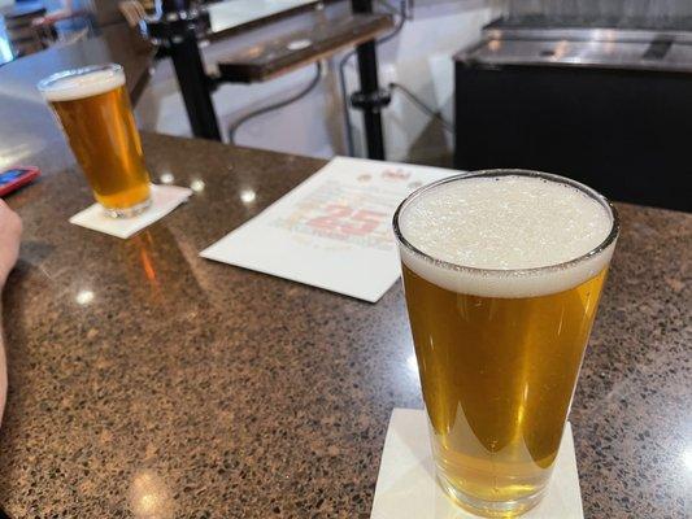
Question: Give me the width of the pint glass of beer @ (x=500, y=323), please. Report lengths in meters. No need to be exact.
Answer: Approximately 0.08 m.

Question: Of the beer foam head @ (x=505, y=235) and the pint glass of beer @ (x=500, y=323), name the bigger one.
Answer: The pint glass of beer.

Question: What's the 3D distance the beer foam head @ (x=505, y=235) to the pint glass of beer @ (x=500, y=323) (meters)? No need to be exact.
Answer: Approximately 0.04 m.

Question: Estimate the camera's range to the beer foam head @ (x=505, y=235). Report lengths in meters. No need to be exact.
Answer: Approximately 0.35 m.

